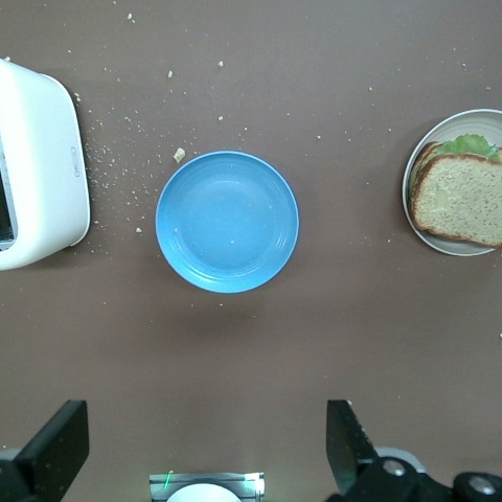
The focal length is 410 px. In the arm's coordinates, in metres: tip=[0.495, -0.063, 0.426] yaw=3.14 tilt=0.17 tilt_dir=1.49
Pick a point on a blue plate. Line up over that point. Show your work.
Blue plate: at (227, 211)
Where the gripper would land: (231, 221)
Gap right in the image ≈ -0.005 m
Gap up in the image ≈ 0.015 m
Image right, in the arm's axes = (cos(yaw), sin(yaw)) = (cos(3.14), sin(3.14)) = (-1.000, 0.002)
Image up, in the arm's axes = (-sin(yaw), cos(yaw)) = (-0.002, -1.000)
Move = gap right × image right + gap up × image up = -0.005 × (-1.000, 0.002) + 0.015 × (-0.002, -1.000) = (0.005, -0.015) m
Target = tip + move = (0.495, -0.063) + (0.005, -0.015) = (0.500, -0.078) m
Length of the move = √(0.005² + (-0.015)²) = 0.016 m
Lined up before the move (within 0.02 m)? 0.016 < 0.02, so yes
